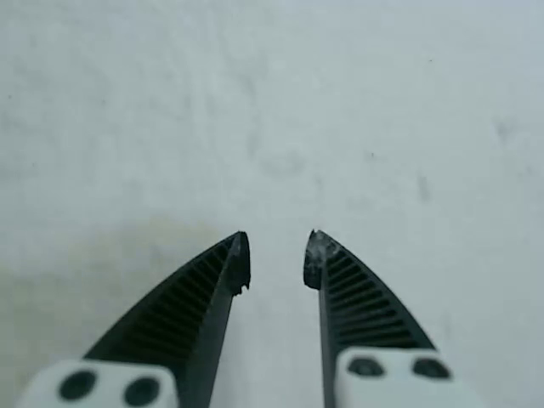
From the viewpoint of this photo, the surface at column 456, row 140 is 0.223 metres away.
Measured in 3D, the distance from the surface at column 495, row 38 to the surface at column 503, row 70 is 0.022 metres.
The distance from the camera to the surface at column 495, row 38 comes out to 0.249 metres.
Judging by eye, the surface at column 521, row 256 is 0.222 metres from the camera.
